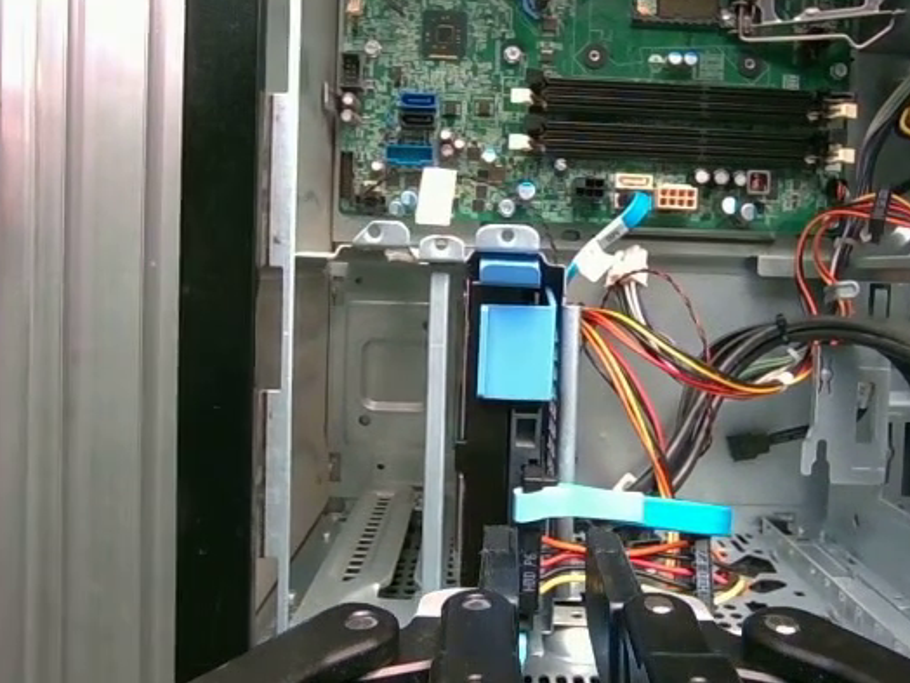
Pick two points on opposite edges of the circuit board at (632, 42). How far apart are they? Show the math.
Real size ≈ 24.0 cm
Edges: (342, 29), (848, 52)
Apparent size = √((848 − 342)² + (52 − 29)²) = 507 px
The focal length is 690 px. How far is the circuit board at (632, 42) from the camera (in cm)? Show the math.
Distance = focal length × real size / apparent size = 690 × 24.0 / 507 = 32.7 cm
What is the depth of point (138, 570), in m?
0.346
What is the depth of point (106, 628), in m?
0.347
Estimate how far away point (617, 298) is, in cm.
32.9
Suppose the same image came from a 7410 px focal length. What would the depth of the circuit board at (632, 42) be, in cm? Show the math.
Distance = focal length × real size / apparent size = 7410 × 24.0 / 507 = 350.8 cm
